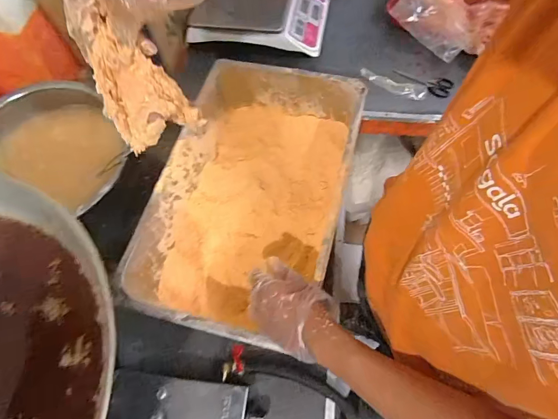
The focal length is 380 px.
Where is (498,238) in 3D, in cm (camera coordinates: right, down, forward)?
(18.0, 2.4, 30.1)

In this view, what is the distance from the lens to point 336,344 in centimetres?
48.1

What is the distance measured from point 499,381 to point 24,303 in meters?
0.562

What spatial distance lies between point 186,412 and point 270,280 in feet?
0.845

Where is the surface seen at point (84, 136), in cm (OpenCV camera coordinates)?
(-38.7, -14.6, 77.9)

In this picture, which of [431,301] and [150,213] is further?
[150,213]

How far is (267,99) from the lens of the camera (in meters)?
0.862

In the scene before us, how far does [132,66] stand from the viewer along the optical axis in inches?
15.69

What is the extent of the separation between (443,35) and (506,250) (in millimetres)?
806

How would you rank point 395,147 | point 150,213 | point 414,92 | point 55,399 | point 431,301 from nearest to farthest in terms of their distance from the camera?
1. point 431,301
2. point 55,399
3. point 150,213
4. point 414,92
5. point 395,147

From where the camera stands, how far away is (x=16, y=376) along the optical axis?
18.57 inches

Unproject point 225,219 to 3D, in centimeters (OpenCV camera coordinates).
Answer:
(-10.8, 1.9, 77.7)

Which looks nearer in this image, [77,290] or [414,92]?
[77,290]

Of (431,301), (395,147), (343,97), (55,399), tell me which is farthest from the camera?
(395,147)

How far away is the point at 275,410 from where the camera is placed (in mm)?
656

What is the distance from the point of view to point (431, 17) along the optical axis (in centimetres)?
93.1

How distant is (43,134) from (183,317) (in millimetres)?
489

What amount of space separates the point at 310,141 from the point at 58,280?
1.820 ft

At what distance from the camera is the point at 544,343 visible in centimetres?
25.6

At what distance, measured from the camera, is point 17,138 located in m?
0.776

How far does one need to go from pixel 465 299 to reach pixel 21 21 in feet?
3.324

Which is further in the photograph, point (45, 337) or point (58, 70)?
point (58, 70)

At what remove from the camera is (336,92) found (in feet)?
2.557
